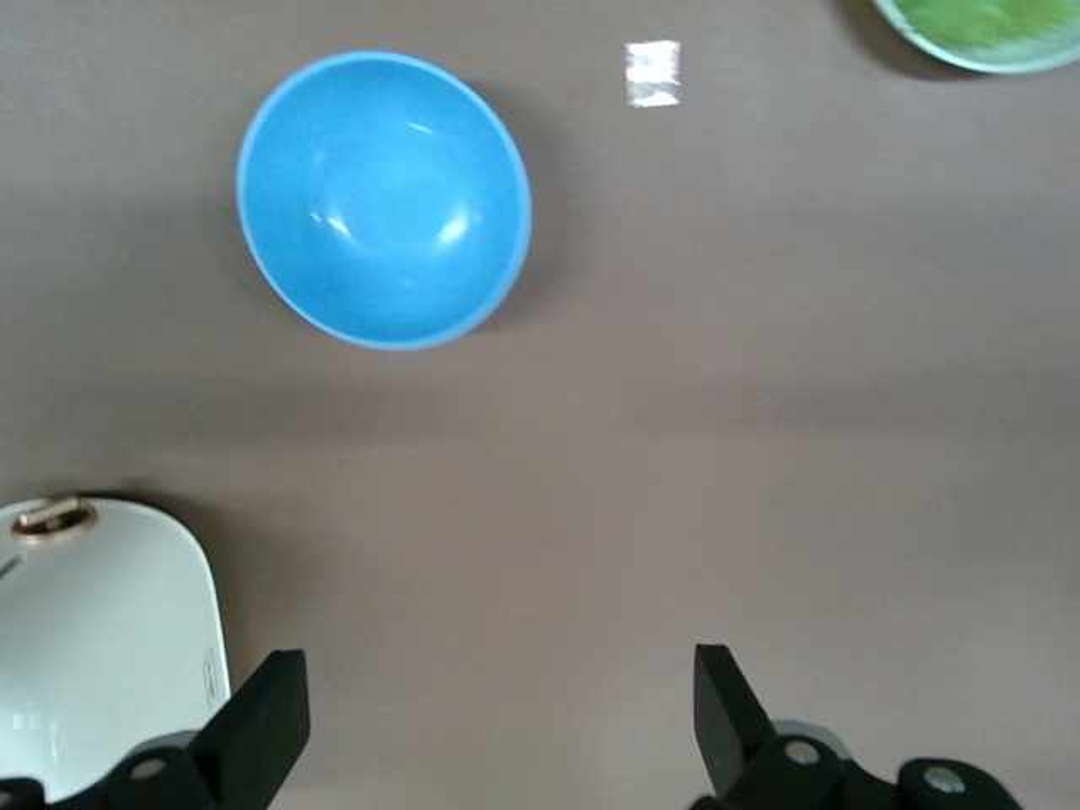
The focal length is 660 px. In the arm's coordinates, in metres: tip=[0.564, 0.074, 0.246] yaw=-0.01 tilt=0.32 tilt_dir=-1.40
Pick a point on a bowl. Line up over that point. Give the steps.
Bowl: pixel (383, 198)
Spot straight below the gripper: (501, 353)
Error right in the image ≈ -0.059 m
Error up in the image ≈ 0.091 m
Image right, in the arm's axes = (cos(yaw), sin(yaw)) = (cos(-0.01), sin(-0.01)) = (1.000, -0.010)
Image up, in the arm's axes = (-sin(yaw), cos(yaw)) = (0.010, 1.000)
Move = error right * image right + error up * image up = -0.059 * (1.000, -0.010) + 0.091 * (0.010, 1.000) = (-0.058, 0.092) m
Goal = tip + move = (0.564, 0.074) + (-0.058, 0.092) = (0.506, 0.166) m
Distance to move = sqrt((-0.058)^2 + 0.092^2) = 0.109 m
Lined up before moving (within 0.02 m)? 0.109 >= 0.02, so no
